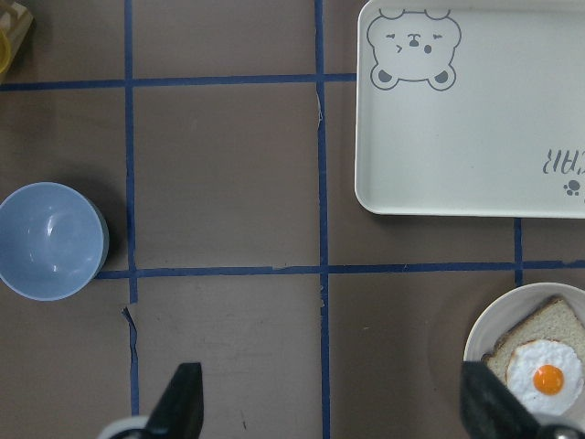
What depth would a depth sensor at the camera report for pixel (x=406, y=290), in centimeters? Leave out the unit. 52.5
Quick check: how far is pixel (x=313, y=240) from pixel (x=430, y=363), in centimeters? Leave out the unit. 20.9
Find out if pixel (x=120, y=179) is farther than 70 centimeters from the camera no
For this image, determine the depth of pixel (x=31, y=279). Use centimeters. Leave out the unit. 50.1
